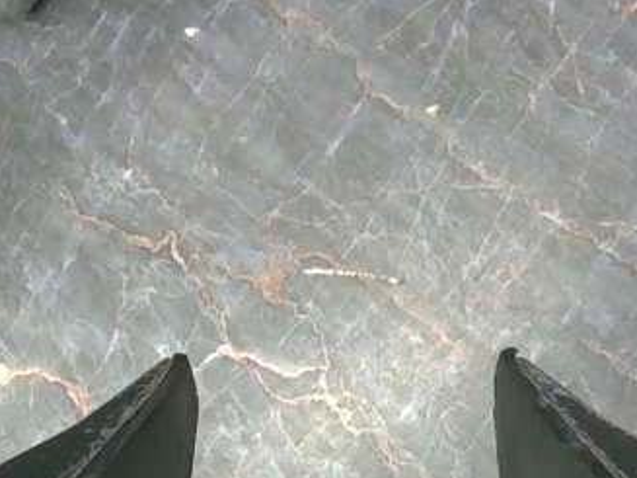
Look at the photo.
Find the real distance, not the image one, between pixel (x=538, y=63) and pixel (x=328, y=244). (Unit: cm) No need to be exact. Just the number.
9
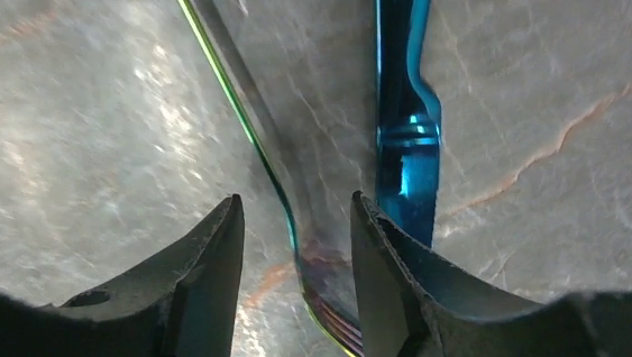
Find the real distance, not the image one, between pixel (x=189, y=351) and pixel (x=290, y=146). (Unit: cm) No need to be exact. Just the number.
9
